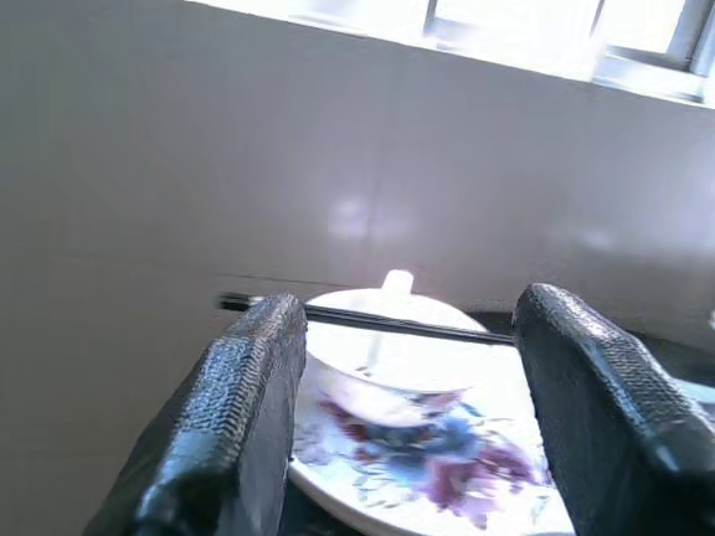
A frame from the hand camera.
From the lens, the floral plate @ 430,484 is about 10 inches away.
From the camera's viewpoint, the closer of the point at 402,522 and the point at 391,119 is the point at 402,522.
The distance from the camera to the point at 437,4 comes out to 21 inches.
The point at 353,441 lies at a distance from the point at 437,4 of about 18 inches.
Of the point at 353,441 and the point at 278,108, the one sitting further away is the point at 278,108.
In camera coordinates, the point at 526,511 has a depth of 10 inches.
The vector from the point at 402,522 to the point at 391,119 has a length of 13 inches.
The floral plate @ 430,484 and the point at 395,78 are 13 inches apart.
